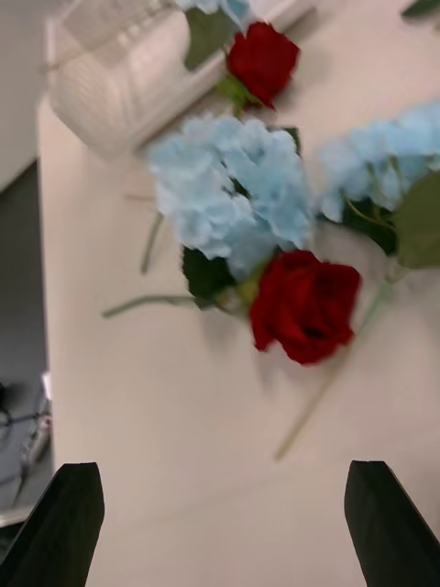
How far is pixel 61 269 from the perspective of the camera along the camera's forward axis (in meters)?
0.550

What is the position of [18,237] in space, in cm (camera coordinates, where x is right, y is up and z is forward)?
(-127.5, 37.4, 232.4)

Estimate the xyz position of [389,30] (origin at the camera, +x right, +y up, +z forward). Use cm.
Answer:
(18.0, 27.3, 36.8)

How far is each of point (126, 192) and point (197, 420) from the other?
0.343m

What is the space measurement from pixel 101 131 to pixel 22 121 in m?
2.186

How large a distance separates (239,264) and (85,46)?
21.09 inches

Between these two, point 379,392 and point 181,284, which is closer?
point 379,392

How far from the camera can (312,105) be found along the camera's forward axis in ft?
1.283

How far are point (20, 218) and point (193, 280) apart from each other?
2503 mm

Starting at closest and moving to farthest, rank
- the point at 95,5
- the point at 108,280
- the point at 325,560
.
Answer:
1. the point at 325,560
2. the point at 108,280
3. the point at 95,5

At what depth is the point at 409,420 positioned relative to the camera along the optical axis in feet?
0.829

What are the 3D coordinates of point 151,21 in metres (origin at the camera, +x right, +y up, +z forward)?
(-0.108, 0.465, 0.607)

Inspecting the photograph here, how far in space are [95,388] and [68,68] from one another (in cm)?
47.2

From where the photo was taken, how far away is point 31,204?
2.373 m

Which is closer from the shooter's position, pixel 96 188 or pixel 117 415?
pixel 117 415

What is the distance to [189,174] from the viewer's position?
0.987 feet

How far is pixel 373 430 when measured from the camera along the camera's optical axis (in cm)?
26.3

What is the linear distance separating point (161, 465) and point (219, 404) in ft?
0.281

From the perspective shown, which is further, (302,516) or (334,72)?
(334,72)

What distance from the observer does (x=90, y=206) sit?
563 mm

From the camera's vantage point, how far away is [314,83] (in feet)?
1.310

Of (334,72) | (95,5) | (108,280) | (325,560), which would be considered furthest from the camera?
(95,5)

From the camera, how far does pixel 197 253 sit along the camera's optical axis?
1.006 feet
